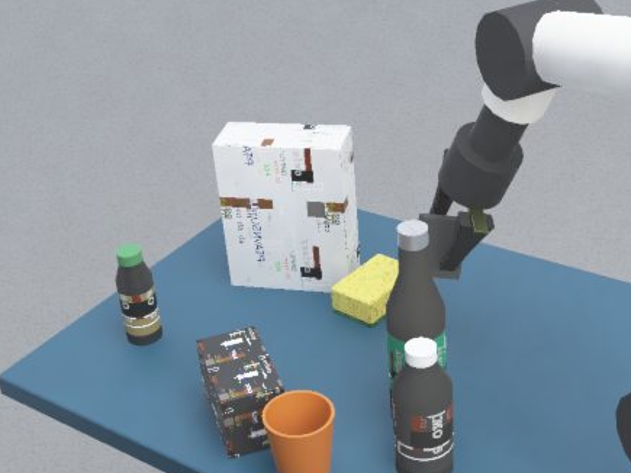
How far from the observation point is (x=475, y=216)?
1.132 metres

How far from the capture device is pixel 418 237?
1.050 m

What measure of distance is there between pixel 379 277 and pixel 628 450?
47.7 centimetres

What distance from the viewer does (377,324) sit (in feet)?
4.337

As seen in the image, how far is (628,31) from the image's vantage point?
0.847 m

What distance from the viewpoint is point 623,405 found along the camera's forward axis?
2.985ft

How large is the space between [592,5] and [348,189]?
0.426 meters

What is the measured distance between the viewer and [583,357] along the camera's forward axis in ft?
4.065

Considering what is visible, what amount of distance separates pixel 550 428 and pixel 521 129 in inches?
12.36

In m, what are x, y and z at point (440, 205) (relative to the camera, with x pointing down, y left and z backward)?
(-0.035, -0.140, -1.237)

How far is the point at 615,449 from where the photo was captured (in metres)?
1.109

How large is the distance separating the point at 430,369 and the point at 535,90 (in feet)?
0.901

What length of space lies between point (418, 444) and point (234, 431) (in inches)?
7.61

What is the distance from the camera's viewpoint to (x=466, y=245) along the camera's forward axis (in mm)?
1162

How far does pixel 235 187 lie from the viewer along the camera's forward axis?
134.1 cm

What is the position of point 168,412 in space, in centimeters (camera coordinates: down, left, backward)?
(19.6, 16.3, -120.9)

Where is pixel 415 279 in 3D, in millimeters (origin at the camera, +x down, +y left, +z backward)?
(42, -98, -1072)
